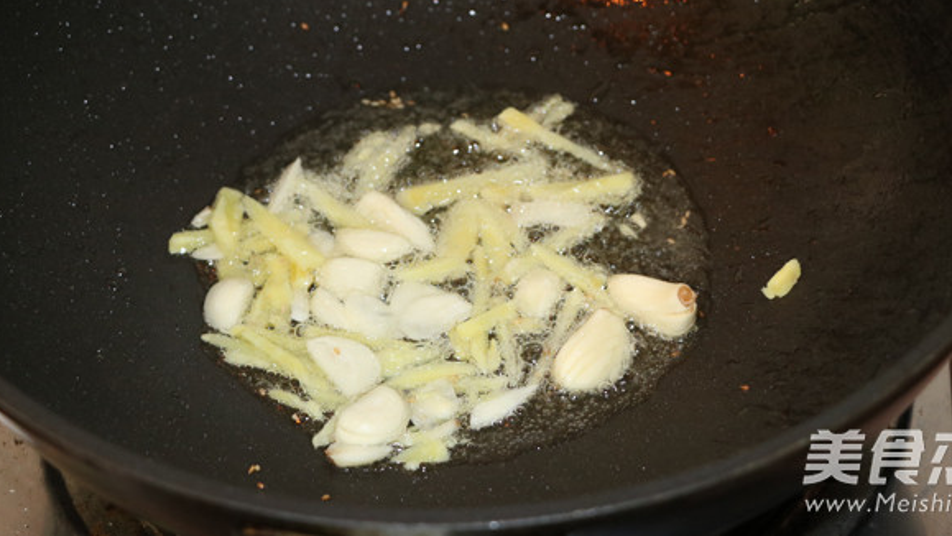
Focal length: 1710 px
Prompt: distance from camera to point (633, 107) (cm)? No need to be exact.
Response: 53 centimetres.

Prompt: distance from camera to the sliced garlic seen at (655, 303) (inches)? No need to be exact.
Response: That's 19 inches.

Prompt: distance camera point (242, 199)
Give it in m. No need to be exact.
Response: 0.50 metres from the camera.

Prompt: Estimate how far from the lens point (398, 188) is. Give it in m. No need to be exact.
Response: 0.51 metres.

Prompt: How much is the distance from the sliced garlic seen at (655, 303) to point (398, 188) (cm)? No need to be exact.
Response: Around 9 centimetres.

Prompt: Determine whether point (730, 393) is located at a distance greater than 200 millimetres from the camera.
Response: Yes.

